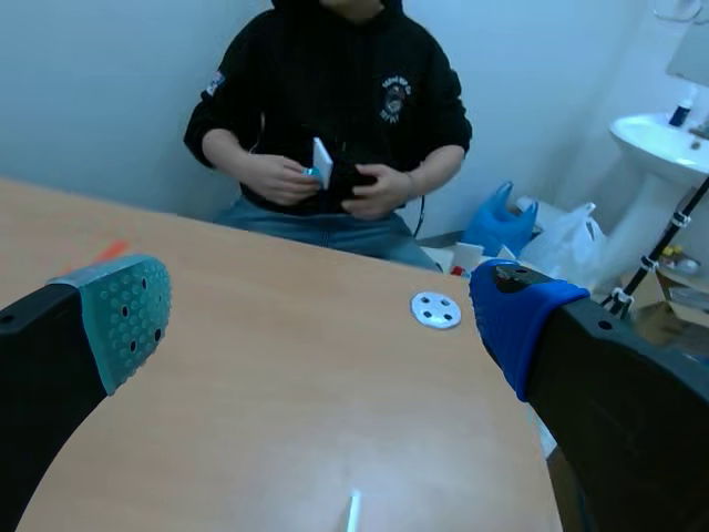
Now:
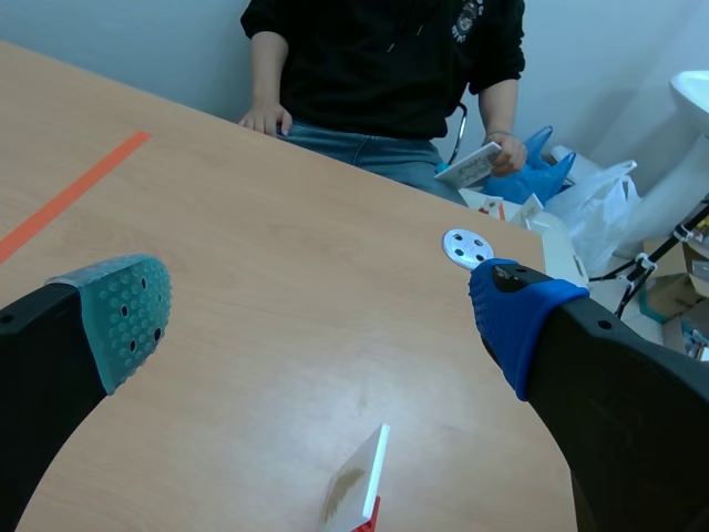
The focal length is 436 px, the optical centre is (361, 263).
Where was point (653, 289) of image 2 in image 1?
[638, 321]
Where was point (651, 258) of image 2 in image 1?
[627, 291]
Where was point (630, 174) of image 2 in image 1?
[592, 215]
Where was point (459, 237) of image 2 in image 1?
[426, 300]
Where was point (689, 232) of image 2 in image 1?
[654, 262]
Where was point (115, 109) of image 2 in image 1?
[90, 223]
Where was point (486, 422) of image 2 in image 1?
[469, 478]
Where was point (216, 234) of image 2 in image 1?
[190, 328]
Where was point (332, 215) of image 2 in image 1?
[301, 295]
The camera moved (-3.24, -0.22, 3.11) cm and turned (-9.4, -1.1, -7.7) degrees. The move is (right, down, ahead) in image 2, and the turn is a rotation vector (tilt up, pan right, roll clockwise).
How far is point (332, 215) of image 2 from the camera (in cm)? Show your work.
In image 1: (301, 295)
Lens distortion: small
Without the rotation = (301, 295) rotated by (9.4, 1.1, 7.7) degrees = (310, 216)
Parallax in x = 310 − 332 = -22 px
Pixels from centre = 310 − 361 = -51 px
Depth = (focal length × move right − pixels from centre × move ahead) ÷ parallax = (436 × (-3.24) − (-51) × 3.11) ÷ (-22) = (-1412.64 − (-158.61)) ÷ (-22) = -1254.03 ÷ (-22) = 57.0 cm
